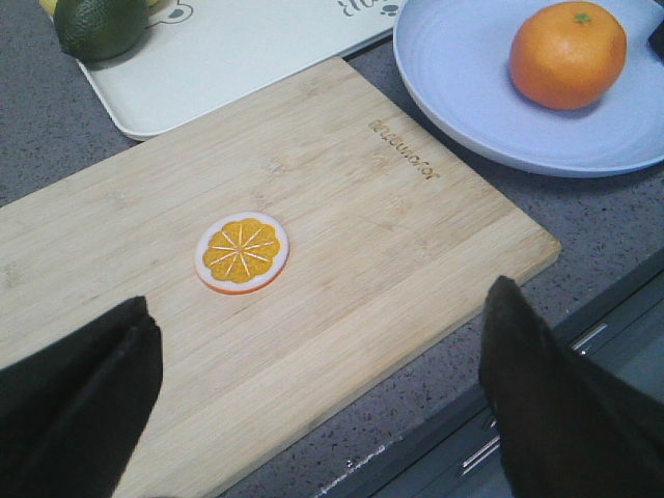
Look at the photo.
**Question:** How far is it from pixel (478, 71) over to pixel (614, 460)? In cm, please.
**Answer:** 38.6cm

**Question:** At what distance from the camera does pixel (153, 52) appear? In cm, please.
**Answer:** 46.5cm

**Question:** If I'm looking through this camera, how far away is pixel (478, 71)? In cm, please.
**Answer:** 41.3cm

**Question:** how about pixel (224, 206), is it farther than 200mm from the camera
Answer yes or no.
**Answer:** yes

